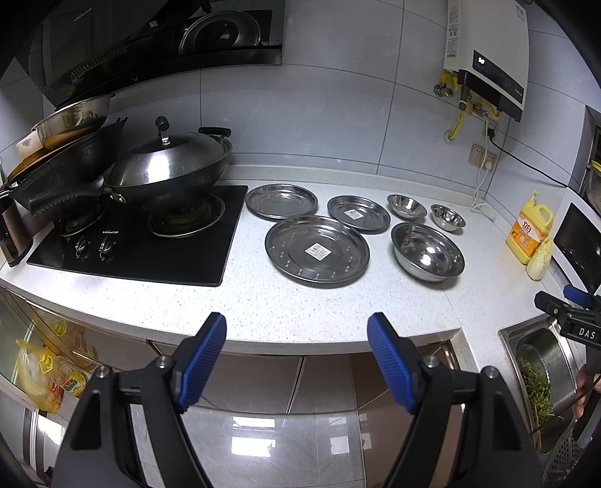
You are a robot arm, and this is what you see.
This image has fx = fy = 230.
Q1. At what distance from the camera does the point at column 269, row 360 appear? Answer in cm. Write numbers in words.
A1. thirty-seven centimetres

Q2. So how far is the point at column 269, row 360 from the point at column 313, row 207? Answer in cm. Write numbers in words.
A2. thirty-eight centimetres

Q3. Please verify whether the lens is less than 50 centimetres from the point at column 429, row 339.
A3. yes

